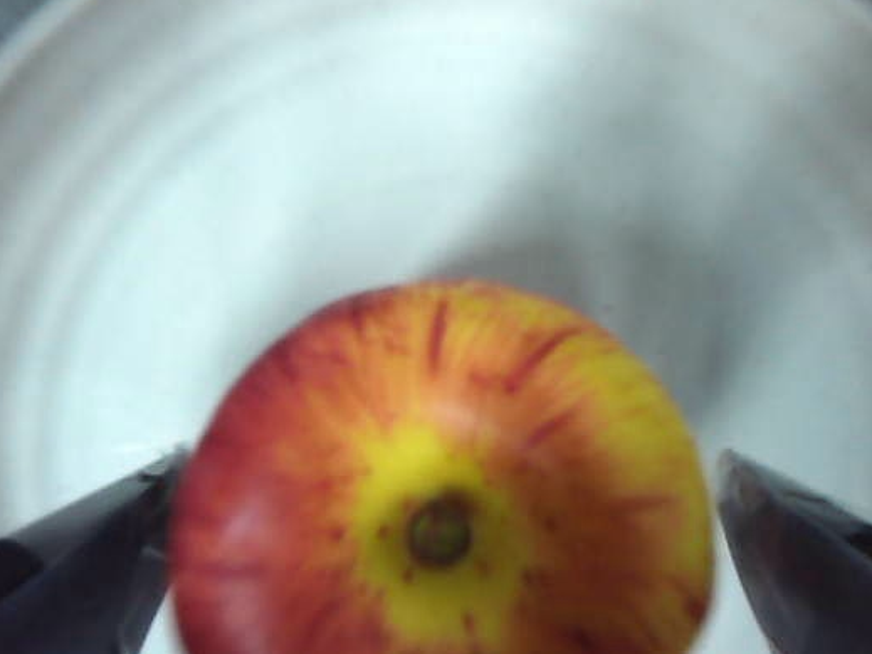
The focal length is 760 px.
[request] Check whether the apple at pixel (x=449, y=479) sits less than 6 centimeters away from the jaw tips. (yes/no)
[reply] Yes.
[request] Check whether the plate at pixel (x=666, y=130) sits less than 3 centimeters away from the jaw tips. (yes/no)
[reply] No.
